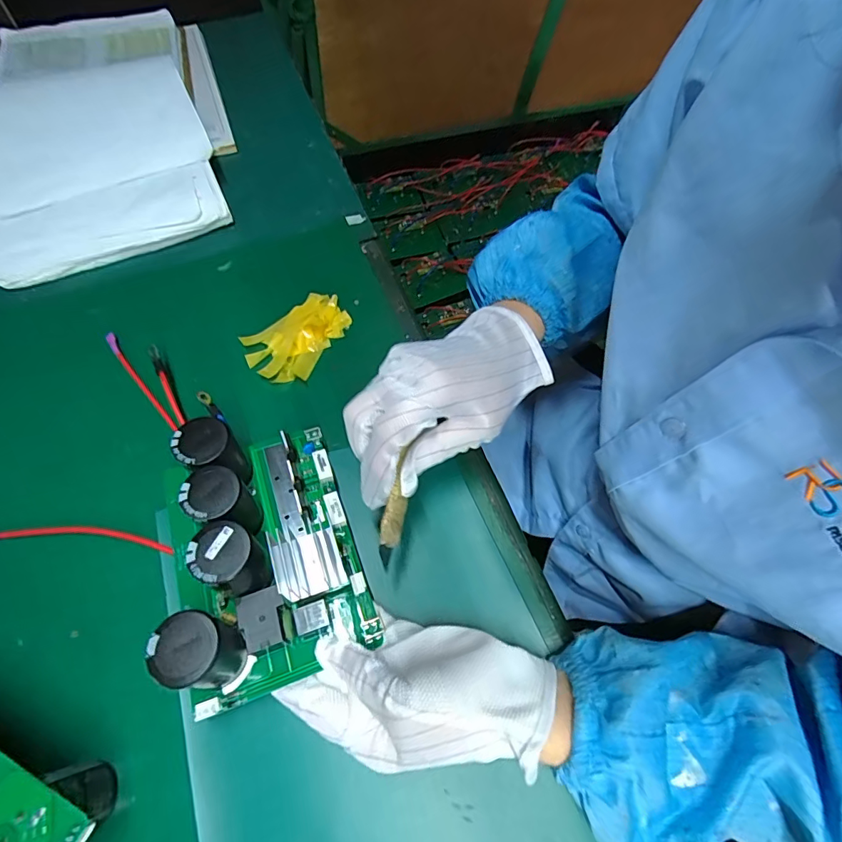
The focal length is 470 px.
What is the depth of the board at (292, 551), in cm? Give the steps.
Edge pixels: (146, 666), (364, 572)
True size: about 14.3 cm
Size in pixels = sqrt((364 - 146)^2 + (666 - 572)^2) = 237 px
Depth = focal length * true size / size in pixels = 470 * 14.3 / 237 = 28.4 cm
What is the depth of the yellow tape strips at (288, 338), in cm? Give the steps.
Edge pixels: (251, 369), (346, 310)
True size: about 9.6 cm
Size in pixels = sqrt((346 - 251)^2 + (369 - 310)^2) = 112 px
Depth = focal length * true size / size in pixels = 470 * 9.6 / 112 = 40.3 cm
